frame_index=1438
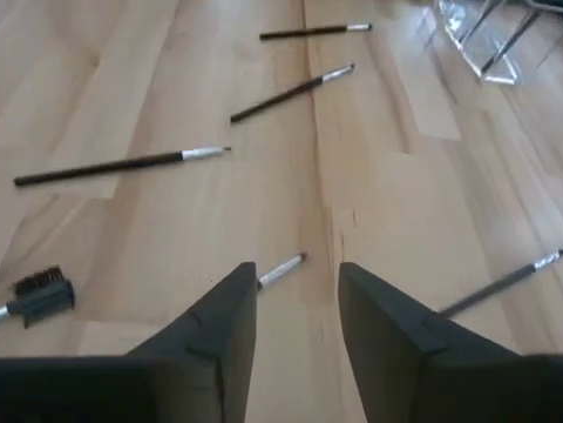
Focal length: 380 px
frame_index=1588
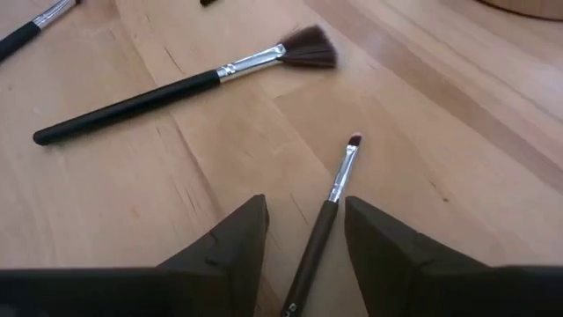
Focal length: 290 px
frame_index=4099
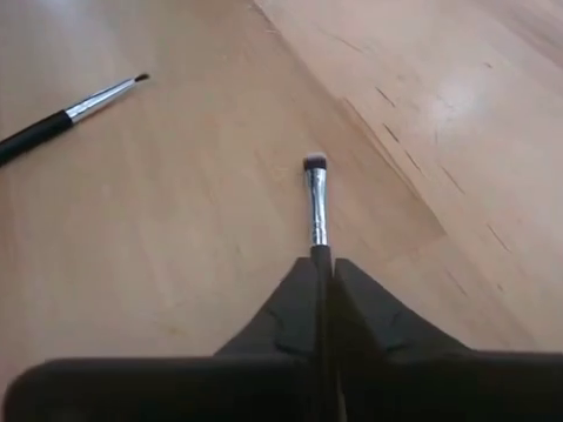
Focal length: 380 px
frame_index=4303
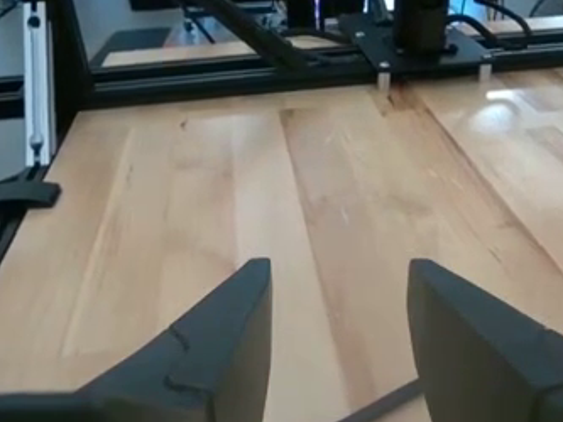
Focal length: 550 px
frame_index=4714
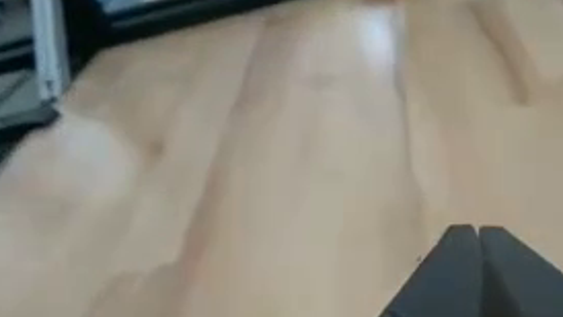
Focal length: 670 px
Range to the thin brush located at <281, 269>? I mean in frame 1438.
22.9 centimetres.

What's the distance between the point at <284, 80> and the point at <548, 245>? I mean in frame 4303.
31.3 centimetres.

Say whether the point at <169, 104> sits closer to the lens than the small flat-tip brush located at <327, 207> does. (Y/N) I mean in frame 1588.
N.

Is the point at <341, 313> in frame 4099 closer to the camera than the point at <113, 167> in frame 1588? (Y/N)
Y.

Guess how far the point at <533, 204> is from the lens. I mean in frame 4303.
36.9 centimetres.

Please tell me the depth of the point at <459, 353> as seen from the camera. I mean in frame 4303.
8.2 centimetres.

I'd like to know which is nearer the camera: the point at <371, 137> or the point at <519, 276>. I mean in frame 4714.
The point at <519, 276>.

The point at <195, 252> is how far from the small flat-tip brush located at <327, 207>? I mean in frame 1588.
5.4 centimetres.

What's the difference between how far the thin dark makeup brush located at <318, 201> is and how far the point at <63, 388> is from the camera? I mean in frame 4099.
8.7 centimetres.

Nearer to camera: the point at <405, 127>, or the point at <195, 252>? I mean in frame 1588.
The point at <195, 252>.

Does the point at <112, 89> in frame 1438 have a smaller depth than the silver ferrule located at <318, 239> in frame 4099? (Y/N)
N.

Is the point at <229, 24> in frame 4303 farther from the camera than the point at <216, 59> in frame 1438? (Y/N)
Y.

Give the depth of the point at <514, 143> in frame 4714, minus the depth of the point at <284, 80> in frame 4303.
-17.6 centimetres.

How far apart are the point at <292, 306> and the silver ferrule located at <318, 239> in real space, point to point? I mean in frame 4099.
4.2 centimetres.

